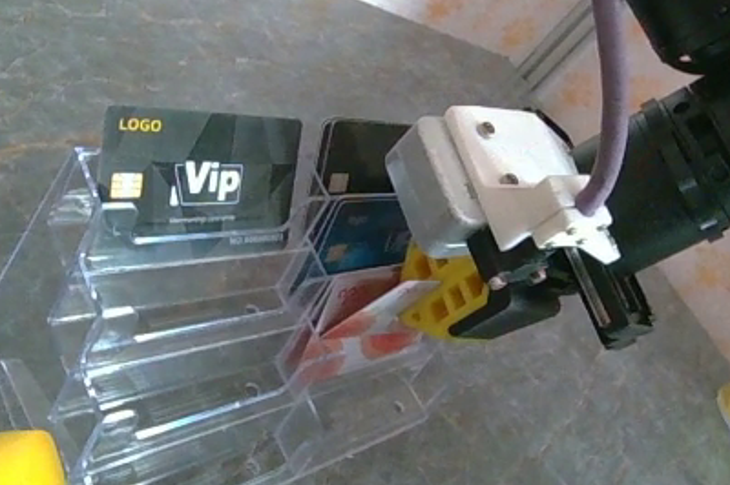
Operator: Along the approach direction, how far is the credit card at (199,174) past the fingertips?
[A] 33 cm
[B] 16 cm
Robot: [B]
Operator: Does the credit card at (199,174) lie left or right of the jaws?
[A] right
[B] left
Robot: [B]
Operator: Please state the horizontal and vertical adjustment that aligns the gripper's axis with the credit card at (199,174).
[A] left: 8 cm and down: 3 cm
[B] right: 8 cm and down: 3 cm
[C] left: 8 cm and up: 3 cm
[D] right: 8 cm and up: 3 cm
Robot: [A]
